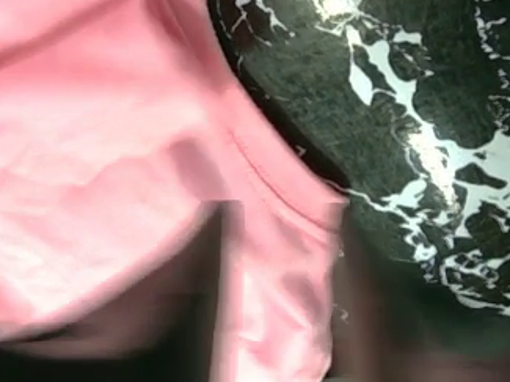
the pink cloth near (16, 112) left or right of hand = left
range to the pink cloth (cm) = 21.1
